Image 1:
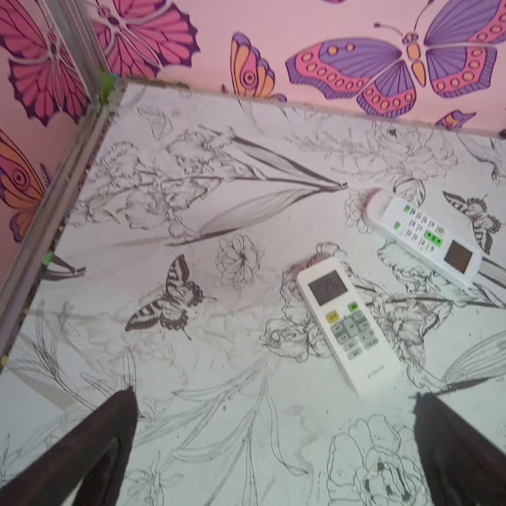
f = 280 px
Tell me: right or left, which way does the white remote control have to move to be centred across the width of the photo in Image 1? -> Left.
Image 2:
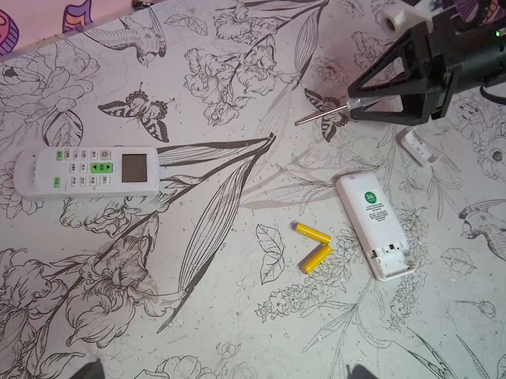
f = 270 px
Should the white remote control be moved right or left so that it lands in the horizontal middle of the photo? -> Left.
